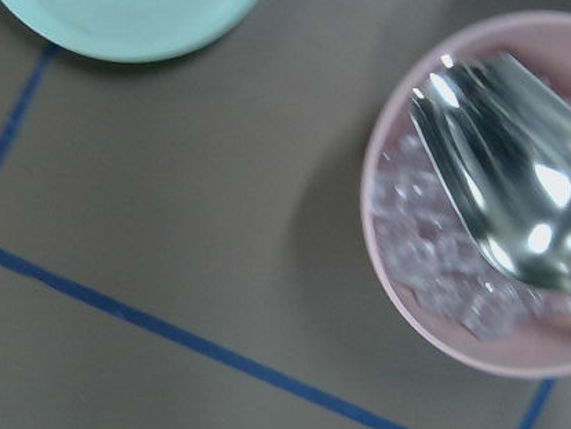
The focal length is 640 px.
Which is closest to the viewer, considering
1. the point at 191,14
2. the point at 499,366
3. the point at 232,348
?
the point at 499,366

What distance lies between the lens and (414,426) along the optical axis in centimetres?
43.7

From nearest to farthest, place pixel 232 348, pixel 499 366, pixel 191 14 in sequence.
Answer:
pixel 499 366, pixel 191 14, pixel 232 348

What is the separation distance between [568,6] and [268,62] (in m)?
0.21

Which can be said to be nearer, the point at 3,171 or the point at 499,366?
the point at 499,366

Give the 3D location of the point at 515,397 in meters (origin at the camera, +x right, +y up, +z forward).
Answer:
(0.160, -0.128, 0.443)

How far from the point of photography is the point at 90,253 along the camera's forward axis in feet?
1.33

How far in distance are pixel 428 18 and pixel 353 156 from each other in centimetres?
10.5

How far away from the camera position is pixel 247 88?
408 millimetres

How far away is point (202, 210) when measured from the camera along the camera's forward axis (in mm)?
411

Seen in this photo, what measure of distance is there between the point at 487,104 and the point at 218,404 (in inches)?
9.96

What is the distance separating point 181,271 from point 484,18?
26.2 centimetres

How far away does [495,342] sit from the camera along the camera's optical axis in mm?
364

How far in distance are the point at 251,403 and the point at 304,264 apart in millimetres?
97

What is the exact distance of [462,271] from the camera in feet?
1.25

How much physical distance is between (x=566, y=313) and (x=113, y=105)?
0.31 meters

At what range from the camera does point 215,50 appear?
0.41m

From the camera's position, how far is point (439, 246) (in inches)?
14.87

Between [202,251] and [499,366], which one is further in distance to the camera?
[202,251]

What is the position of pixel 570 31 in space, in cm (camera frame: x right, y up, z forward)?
(16.0, 10.3, 34.8)

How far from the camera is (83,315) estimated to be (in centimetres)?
40.9

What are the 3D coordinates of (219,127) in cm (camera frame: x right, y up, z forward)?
(-4.2, 5.6, 40.8)
